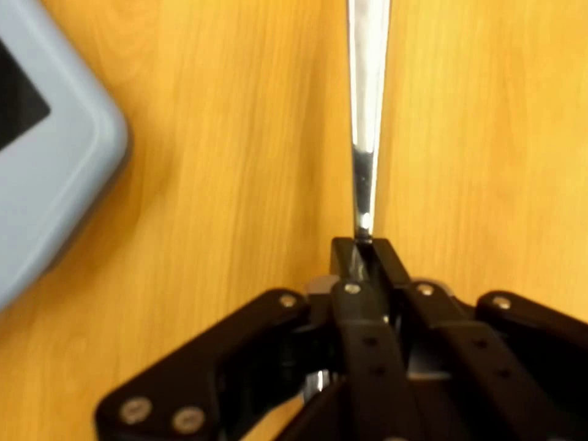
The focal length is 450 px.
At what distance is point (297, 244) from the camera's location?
21.5 centimetres

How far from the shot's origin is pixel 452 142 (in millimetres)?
215

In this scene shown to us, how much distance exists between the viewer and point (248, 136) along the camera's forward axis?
21.7 centimetres

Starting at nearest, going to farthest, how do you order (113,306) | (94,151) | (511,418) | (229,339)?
(511,418)
(229,339)
(94,151)
(113,306)

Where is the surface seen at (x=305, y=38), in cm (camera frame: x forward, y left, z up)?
(21.9, -0.5, 8.9)

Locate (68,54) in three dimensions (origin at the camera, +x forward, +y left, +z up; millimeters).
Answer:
(173, 88, 65)

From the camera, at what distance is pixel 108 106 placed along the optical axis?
17.3 centimetres

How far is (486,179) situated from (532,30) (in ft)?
0.246

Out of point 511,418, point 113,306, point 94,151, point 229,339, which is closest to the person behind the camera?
point 511,418

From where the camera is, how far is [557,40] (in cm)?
21.6

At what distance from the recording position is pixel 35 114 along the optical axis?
0.169 m

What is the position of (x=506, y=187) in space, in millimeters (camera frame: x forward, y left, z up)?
(214, -100, 15)

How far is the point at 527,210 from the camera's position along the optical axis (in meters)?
0.213

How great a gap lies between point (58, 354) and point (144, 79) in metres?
0.139

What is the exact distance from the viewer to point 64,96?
0.554 feet

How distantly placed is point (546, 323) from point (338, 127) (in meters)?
0.133

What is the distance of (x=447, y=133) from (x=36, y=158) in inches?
7.00

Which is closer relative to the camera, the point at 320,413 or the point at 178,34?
the point at 320,413

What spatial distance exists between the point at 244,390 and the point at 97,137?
11.7 centimetres

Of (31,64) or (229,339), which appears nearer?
(229,339)

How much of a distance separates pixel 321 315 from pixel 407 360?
0.091 ft

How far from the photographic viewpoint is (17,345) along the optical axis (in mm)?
211
